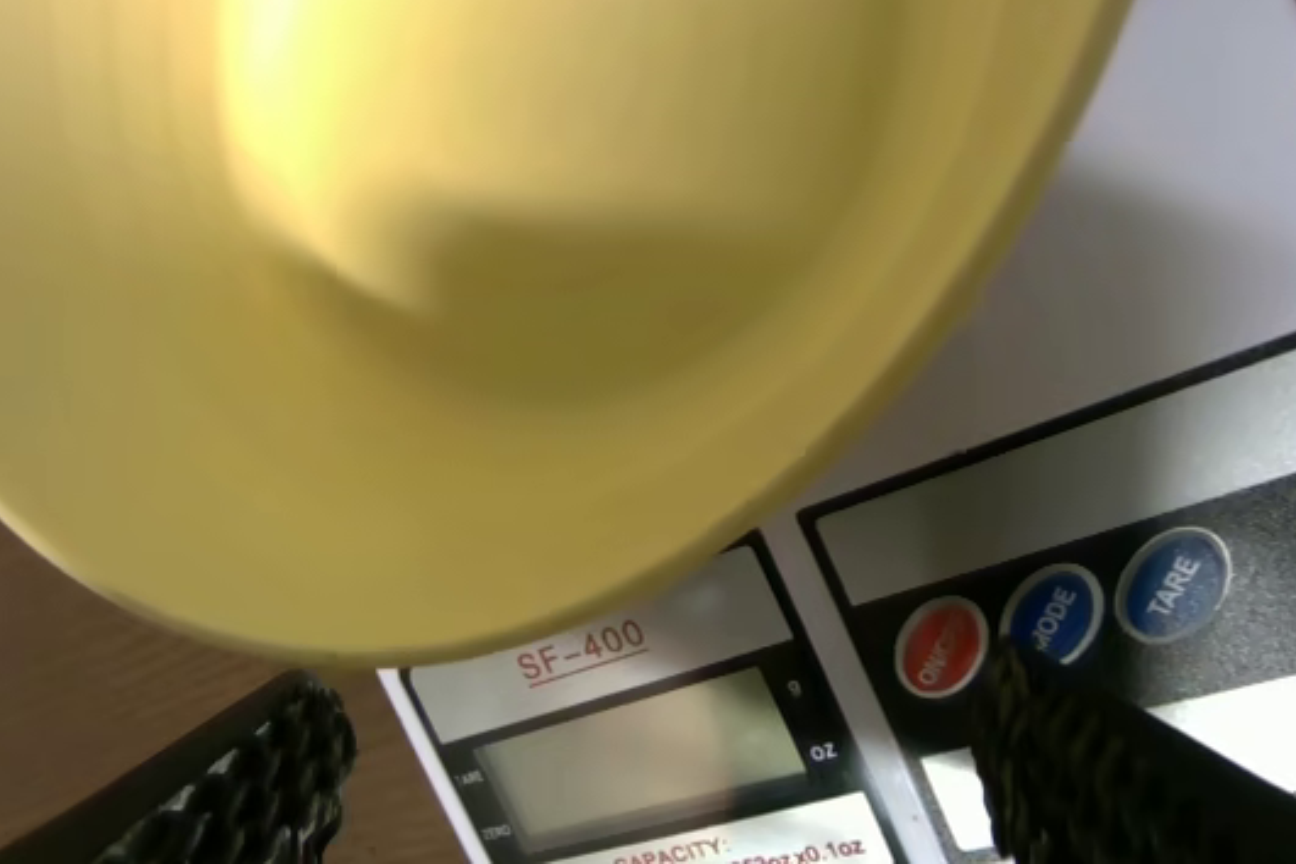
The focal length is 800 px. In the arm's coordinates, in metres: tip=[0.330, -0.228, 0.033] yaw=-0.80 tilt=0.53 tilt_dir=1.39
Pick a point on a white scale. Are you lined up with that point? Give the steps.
White scale: pixel (1236, 257)
Where the gripper would land: (697, 654)
Offset right in the picture ≈ 0.064 m
Offset up in the picture ≈ 0.054 m
Picture right, in the arm's axes = (cos(yaw), sin(yaw)) = (cos(-0.80), sin(-0.80)) = (0.697, -0.717)
Picture up, in the arm's axes = (-sin(yaw), cos(yaw)) = (0.717, 0.697)
Move = offset right * picture right + offset up * picture up = 0.064 * (0.697, -0.717) + 0.054 * (0.717, 0.697) = (0.083, -0.008) m
New position = tip + move = (0.330, -0.228) + (0.083, -0.008) = (0.413, -0.236) m
Distance to move = sqrt(0.083^2 + (-0.008)^2) = 0.083 m
Lined up (within 0.02 m)? 0.083 >= 0.02, so no
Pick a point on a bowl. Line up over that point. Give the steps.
Bowl: pixel (482, 306)
Where the gripper would land: (697, 654)
Offset right in the picture ≈ -0.025 m
Offset up in the picture ≈ 0.049 m
Picture right, in the arm's axes = (cos(yaw), sin(yaw)) = (cos(-0.80), sin(-0.80)) = (0.697, -0.717)
Picture up, in the arm's axes = (-sin(yaw), cos(yaw)) = (0.717, 0.697)
Move = offset right * picture right + offset up * picture up = -0.025 * (0.697, -0.717) + 0.049 * (0.717, 0.697) = (0.018, 0.052) m
New position = tip + move = (0.330, -0.228) + (0.018, 0.052) = (0.348, -0.176) m
Distance to move = sqrt(0.018^2 + 0.052^2) = 0.055 m
Lined up already (within 0.02 m)? 0.055 >= 0.02, so no
